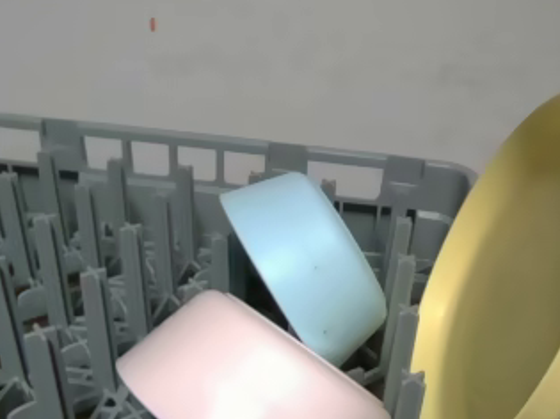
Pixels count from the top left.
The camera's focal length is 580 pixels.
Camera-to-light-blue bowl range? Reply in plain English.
The estimated depth of the light-blue bowl from the camera is 284mm.
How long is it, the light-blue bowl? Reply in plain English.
End to end, the light-blue bowl spans about 98mm.
